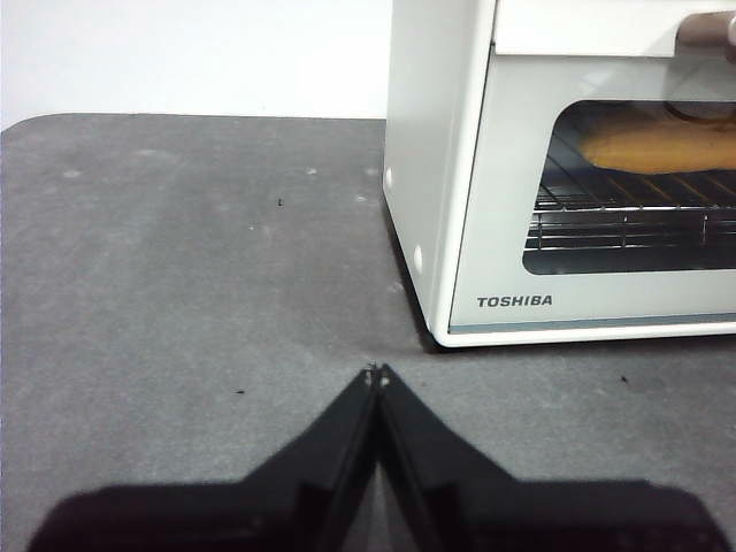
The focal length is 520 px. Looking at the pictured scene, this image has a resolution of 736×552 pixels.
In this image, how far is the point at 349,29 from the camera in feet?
2.130

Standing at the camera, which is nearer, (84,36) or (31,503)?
(31,503)

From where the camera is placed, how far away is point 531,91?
0.684ft

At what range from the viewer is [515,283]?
26.4 centimetres

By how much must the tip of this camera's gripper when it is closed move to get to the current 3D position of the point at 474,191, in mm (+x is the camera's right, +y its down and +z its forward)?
(42, -68, 109)

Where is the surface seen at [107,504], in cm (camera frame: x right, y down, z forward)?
(-2.8, 2.4, 5.5)

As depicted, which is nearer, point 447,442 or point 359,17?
point 447,442

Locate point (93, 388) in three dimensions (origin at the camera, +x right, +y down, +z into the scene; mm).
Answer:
(-149, 59, 277)

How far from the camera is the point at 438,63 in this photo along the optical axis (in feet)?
0.794

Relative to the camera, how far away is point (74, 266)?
372mm

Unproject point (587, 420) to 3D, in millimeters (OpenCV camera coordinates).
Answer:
(109, 74, 272)

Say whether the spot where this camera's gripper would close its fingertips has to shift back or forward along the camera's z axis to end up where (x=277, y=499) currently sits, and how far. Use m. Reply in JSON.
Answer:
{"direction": "back", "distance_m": 0.068}

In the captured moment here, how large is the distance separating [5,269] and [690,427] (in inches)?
17.28

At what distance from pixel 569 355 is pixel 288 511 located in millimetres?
288

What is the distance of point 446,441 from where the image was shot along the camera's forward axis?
0.297 ft

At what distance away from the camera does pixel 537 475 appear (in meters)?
0.242

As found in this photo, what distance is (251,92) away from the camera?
0.681 meters

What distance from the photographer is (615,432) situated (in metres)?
0.265

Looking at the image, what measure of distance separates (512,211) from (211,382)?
18.1 centimetres

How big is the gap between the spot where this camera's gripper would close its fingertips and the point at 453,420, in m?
0.156

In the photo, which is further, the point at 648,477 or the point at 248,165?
the point at 248,165

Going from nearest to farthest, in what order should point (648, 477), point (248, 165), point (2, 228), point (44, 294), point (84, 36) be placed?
point (648, 477)
point (44, 294)
point (2, 228)
point (248, 165)
point (84, 36)

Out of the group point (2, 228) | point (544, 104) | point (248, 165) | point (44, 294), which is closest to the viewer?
point (544, 104)

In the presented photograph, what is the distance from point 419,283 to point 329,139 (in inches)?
14.71

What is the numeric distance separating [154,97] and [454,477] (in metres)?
0.714

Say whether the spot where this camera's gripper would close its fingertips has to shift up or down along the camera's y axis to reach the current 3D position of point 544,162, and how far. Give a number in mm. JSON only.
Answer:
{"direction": "up", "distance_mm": 79}

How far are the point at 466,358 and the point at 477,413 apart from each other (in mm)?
42
